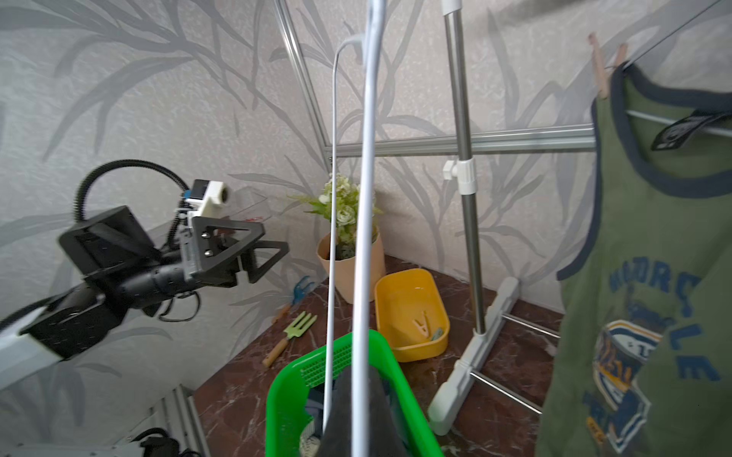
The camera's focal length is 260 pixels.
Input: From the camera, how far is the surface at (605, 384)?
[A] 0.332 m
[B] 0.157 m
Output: [A]
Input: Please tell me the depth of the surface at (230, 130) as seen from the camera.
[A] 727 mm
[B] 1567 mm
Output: [A]
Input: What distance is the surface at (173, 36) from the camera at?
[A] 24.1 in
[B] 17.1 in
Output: [A]
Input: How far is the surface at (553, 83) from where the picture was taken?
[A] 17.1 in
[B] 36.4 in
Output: [A]
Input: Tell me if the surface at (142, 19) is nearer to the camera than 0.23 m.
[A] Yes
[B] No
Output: [B]
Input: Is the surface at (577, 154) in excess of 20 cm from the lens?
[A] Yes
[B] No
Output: [A]
